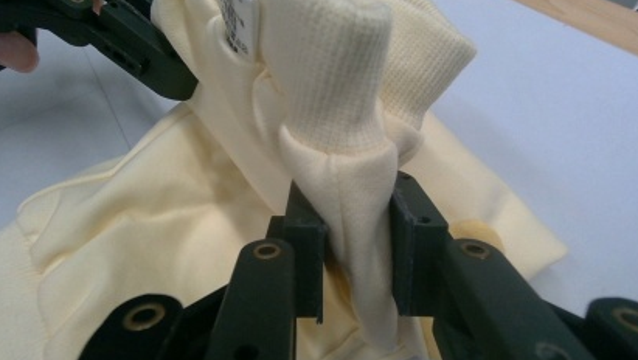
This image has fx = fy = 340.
Would you say the point at column 440, row 121 or the ribbed cuff at column 332, row 78 is farther from the camera?
Answer:
point at column 440, row 121
Does the camera see the point at column 211, row 16 from a shorter distance than the point at column 62, row 14?
Answer:
Yep
What's the distance to the point at column 581, row 298 from the camera position (mm)? Digits only.
Answer:
139
Work out how far the point at column 624, row 290 is from the camera's viewpoint. Use mm. Digits only.
Answer:
140
Distance of the point at column 176, row 290 from camera < 70 mm?
Answer:
Nope
